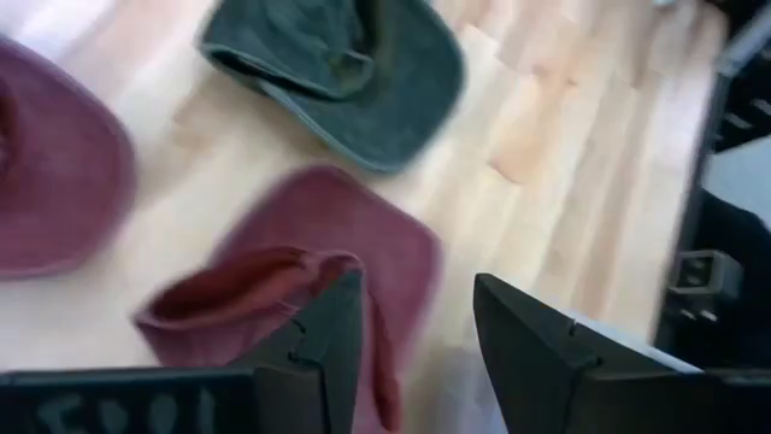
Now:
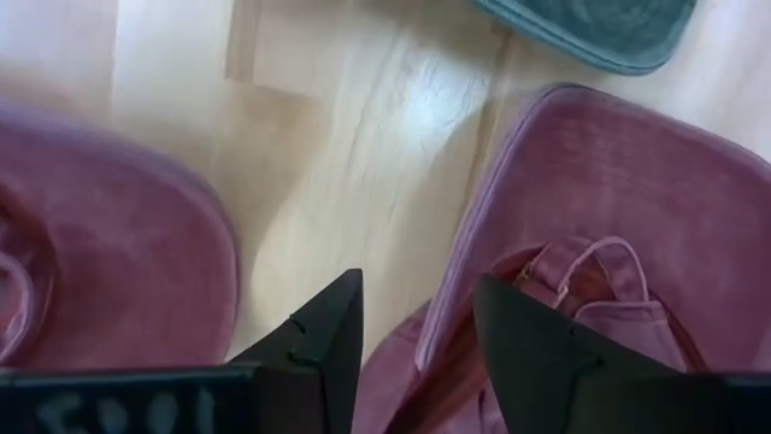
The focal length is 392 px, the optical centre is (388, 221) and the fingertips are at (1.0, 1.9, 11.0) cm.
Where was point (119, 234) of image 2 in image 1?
[62, 164]
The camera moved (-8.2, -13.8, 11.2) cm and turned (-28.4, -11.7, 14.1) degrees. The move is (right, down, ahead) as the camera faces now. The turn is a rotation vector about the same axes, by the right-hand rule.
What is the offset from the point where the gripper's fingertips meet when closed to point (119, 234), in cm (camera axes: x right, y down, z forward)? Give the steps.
In image 1: (62, 164)
Lens distortion: small
With the camera's turn undone = (62, 164) rotated by (28.4, 11.7, -14.1) degrees = (116, 40)
Parallax in y = 40 − 234 = -194 px
Pixels from centre = 40 − 221 = -181 px
Depth = (focal length × move down − pixels from centre × move ahead) ÷ parallax = (392 × (-13.8) − (-181) × 11.2) ÷ (-194) = (-5409.6 − (-2027.2)) ÷ (-194) = -3382.4 ÷ (-194) = 17.4 cm
Right of the camera ≈ -12.1 cm
Down from the camera ≈ 0.6 cm
From the fingertips = (right, down, depth) − fingertips = (-12.1, 0.6, 17.4) − (1.0, 1.9, 11.0) = (-13.1, -1.3, 6.4) cm
Between the fingers? no
